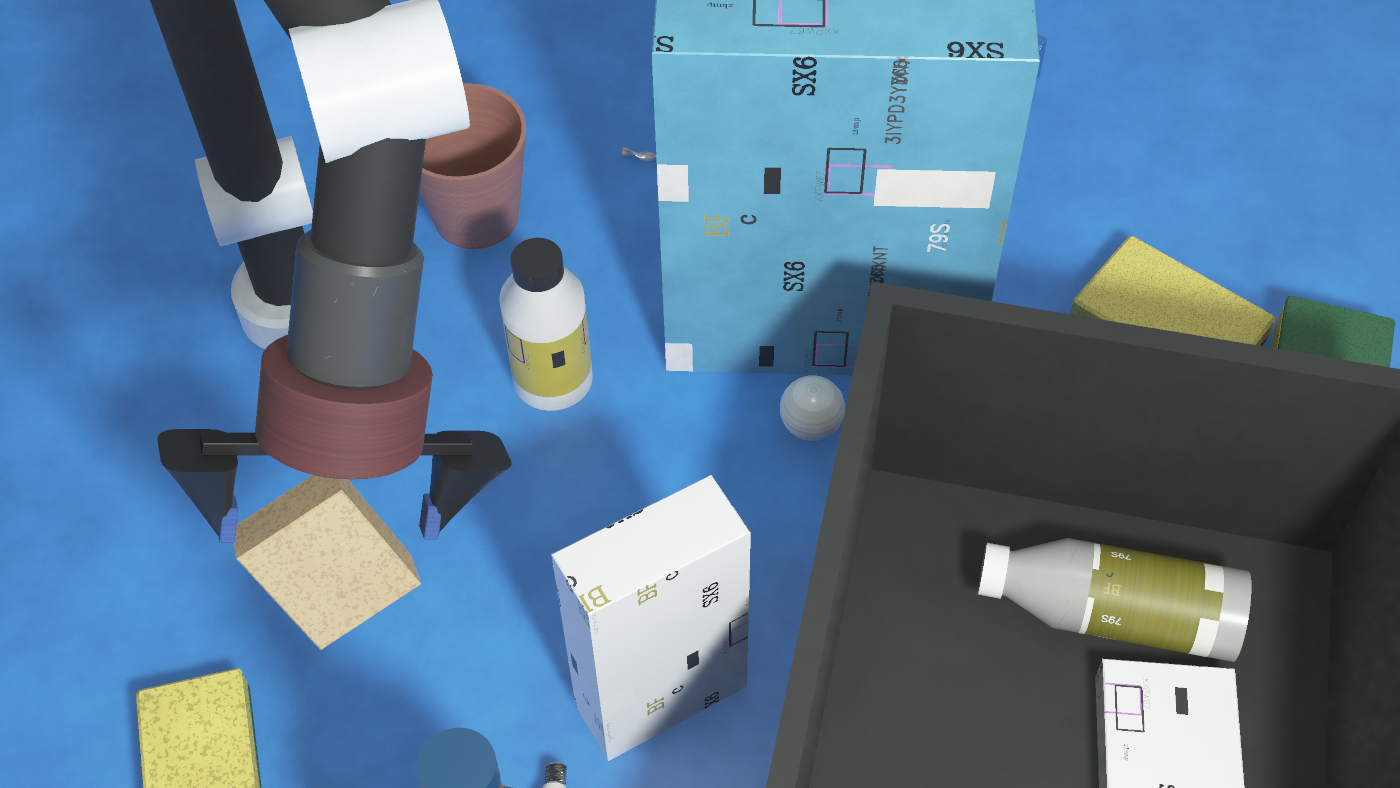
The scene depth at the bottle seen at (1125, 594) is 1009 mm.
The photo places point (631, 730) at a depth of 996 mm.
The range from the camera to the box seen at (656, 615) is 905 mm.
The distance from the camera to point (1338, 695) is 1002 mm.
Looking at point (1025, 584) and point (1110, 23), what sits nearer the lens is point (1025, 584).
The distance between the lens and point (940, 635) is 1050 mm.
